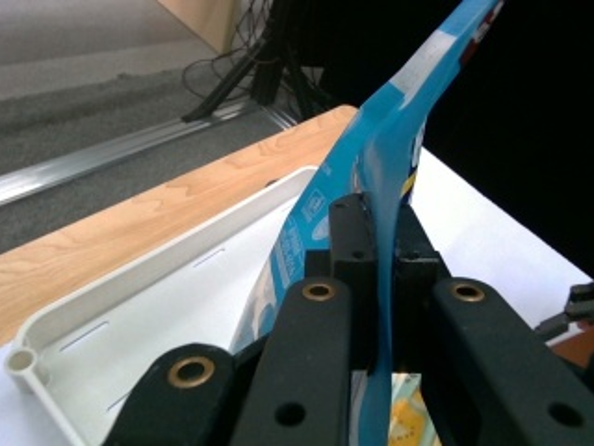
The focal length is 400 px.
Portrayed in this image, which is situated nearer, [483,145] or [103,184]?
[483,145]

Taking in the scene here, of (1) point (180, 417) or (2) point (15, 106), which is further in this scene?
(2) point (15, 106)

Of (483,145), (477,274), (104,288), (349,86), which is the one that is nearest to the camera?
(104,288)

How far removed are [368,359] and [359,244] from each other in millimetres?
24

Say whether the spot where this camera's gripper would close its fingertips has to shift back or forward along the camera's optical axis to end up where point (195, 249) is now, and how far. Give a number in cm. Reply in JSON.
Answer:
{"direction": "forward", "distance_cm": 25.4}

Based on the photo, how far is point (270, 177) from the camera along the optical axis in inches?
19.68

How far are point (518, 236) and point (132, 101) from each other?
1401 mm

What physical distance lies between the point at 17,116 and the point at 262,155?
1.165 metres

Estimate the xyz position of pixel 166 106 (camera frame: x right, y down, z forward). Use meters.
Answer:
(-0.484, -0.433, 1.538)

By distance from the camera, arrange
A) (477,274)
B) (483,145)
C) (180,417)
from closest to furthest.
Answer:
(180,417)
(477,274)
(483,145)

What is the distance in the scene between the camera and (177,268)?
0.359m

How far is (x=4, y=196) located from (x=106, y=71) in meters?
0.680

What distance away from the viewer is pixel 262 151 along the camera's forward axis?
52.6 centimetres

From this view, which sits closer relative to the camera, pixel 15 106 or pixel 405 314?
pixel 405 314

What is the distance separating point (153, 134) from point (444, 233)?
1183mm

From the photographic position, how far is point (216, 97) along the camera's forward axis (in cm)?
153.5

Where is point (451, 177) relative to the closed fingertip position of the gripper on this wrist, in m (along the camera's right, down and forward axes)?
(0.211, -0.069, 0.468)

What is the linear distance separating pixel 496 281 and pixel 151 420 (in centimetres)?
49.3

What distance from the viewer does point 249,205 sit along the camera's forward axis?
39.0 cm

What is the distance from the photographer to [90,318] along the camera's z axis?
1.026 ft

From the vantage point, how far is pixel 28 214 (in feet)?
3.687

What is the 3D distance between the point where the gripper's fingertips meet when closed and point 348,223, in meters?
0.017

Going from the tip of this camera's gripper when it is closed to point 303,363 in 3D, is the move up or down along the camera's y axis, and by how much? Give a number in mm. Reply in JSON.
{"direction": "down", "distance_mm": 18}

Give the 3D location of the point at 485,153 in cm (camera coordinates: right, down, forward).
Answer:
(50.8, -18.8, 104.8)

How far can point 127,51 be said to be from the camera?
1685mm

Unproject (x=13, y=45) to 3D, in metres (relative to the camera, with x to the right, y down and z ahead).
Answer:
(-1.003, -0.632, 1.503)

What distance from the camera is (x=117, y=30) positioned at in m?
1.754
